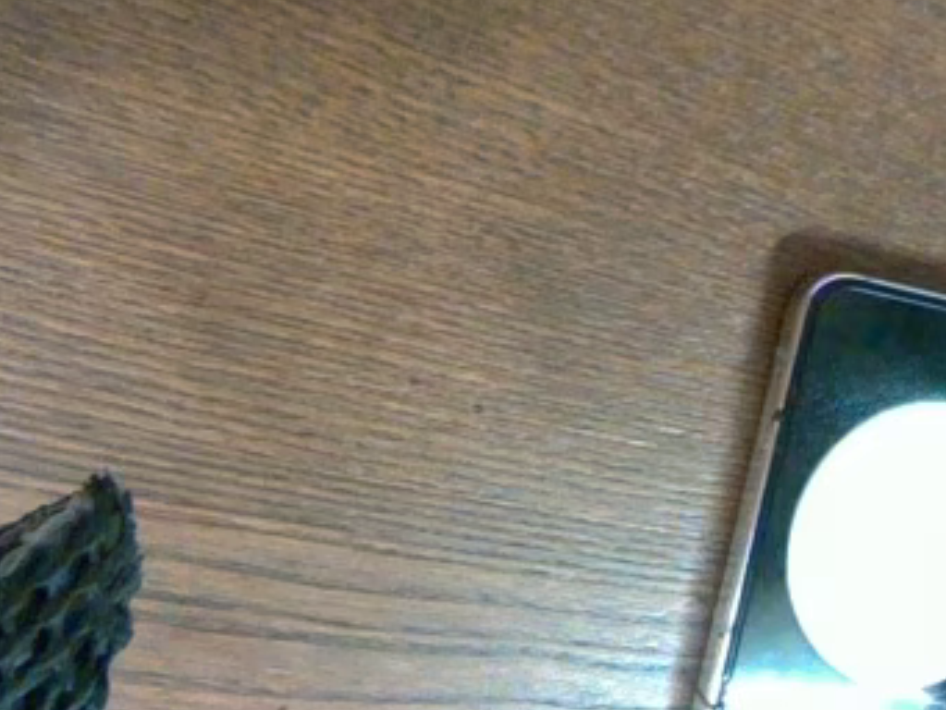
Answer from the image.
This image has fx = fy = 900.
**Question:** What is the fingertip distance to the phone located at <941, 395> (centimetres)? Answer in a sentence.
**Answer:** Measured from the fingertips, the phone located at <941, 395> is 11.0 centimetres away.

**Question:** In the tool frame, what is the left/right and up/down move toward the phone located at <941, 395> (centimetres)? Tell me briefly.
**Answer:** You'd move 7.4 centimetres to the right and 3.4 centimetres down.

